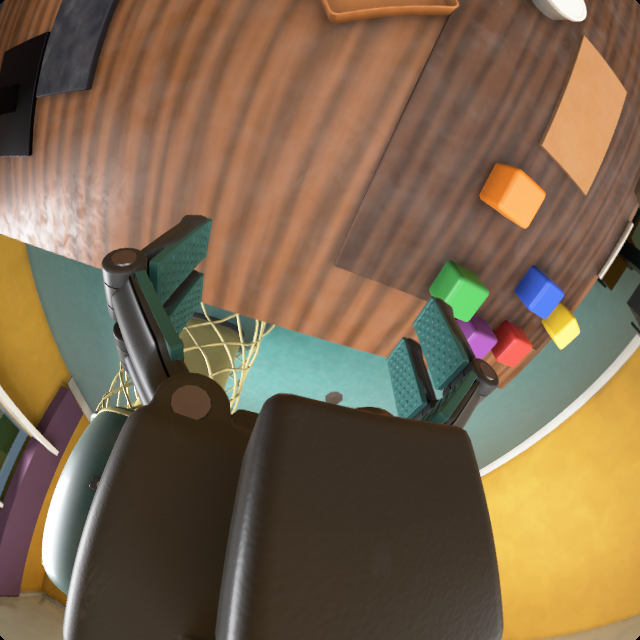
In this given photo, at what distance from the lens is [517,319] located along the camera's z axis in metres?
0.439

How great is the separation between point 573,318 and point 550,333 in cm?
6.0

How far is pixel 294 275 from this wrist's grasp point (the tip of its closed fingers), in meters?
0.288

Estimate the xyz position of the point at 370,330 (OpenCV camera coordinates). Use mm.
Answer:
(90, 19, 479)

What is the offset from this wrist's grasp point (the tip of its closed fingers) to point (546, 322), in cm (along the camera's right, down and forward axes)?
(47.3, 1.6, 28.8)

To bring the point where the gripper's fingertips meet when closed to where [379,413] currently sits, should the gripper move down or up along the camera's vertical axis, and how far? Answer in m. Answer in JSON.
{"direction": "down", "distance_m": 0.023}

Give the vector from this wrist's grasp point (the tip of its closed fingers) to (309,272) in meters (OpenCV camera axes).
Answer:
(-0.012, -0.062, 0.276)

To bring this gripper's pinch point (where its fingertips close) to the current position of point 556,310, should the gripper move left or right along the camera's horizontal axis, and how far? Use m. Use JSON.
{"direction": "right", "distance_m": 0.492}

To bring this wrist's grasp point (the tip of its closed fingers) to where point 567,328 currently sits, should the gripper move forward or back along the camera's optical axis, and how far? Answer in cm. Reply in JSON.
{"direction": "forward", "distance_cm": 24.1}

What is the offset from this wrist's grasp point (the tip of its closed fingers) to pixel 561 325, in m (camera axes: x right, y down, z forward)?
(0.484, 0.022, 0.252)

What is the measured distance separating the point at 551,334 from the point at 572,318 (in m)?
0.057

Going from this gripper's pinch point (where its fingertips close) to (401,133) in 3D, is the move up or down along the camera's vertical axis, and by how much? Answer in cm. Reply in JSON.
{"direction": "up", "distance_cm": 22.0}

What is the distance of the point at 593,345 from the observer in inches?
58.13

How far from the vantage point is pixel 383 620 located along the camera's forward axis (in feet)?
0.041

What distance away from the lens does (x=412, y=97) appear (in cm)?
23.8

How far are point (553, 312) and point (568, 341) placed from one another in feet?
0.238

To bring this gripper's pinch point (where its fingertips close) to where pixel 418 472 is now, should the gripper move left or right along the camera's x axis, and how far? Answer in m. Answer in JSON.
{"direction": "right", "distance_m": 0.016}

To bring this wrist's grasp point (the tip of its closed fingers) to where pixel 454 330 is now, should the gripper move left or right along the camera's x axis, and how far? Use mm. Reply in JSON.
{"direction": "right", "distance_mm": 64}

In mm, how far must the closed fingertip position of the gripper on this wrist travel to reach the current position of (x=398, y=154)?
270

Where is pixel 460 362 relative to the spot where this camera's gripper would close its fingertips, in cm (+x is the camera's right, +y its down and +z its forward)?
(6.0, 2.8, -3.8)
